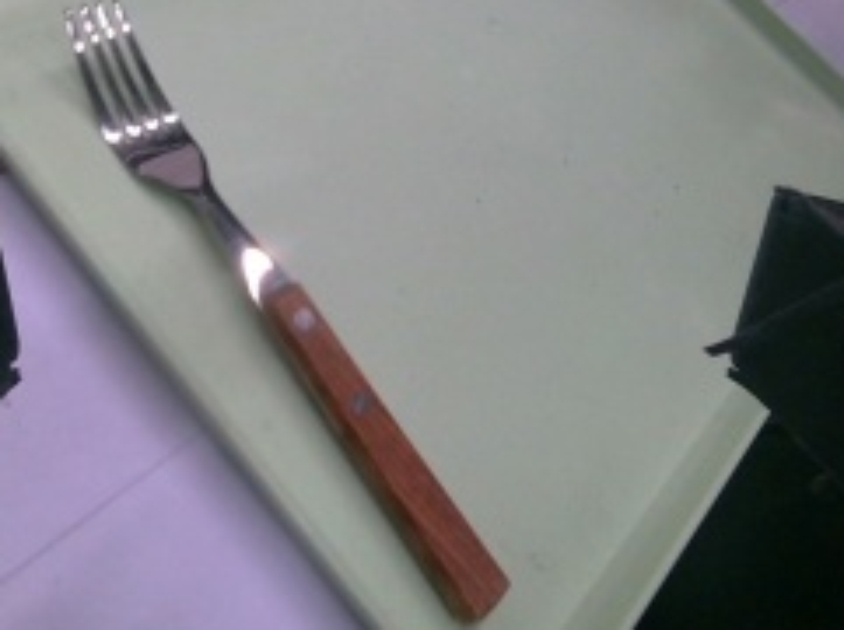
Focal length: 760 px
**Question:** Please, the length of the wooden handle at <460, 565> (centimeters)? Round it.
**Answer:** 10 centimeters

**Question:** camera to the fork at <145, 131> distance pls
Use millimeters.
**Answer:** 230 millimeters

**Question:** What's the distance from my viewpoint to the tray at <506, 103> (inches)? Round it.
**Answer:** 12 inches

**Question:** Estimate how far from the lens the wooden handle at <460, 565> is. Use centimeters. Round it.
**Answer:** 19 centimeters

